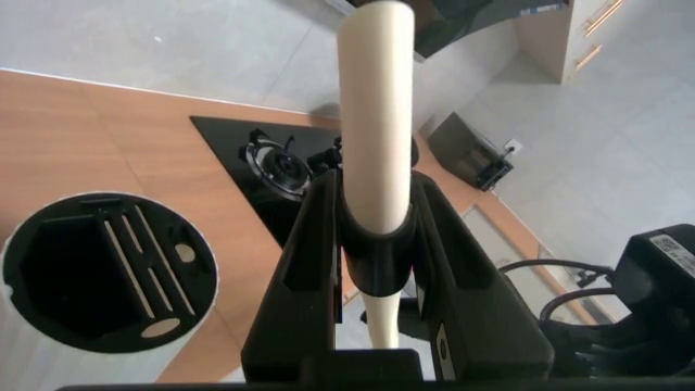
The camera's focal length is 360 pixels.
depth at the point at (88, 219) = 26 cm
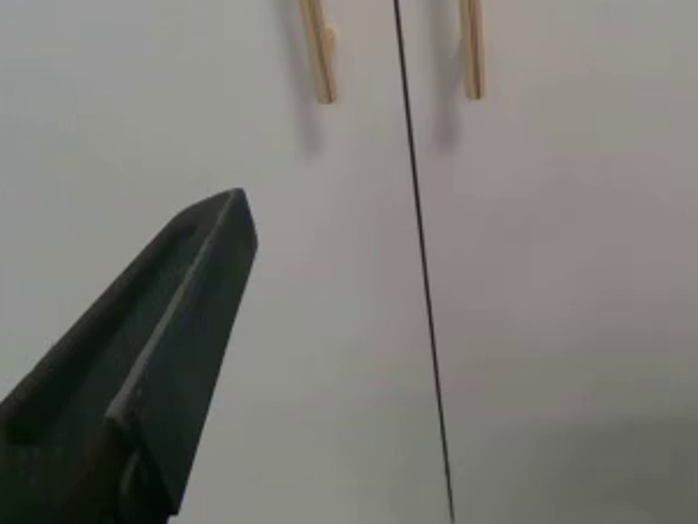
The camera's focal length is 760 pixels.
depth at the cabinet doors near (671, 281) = 48 cm
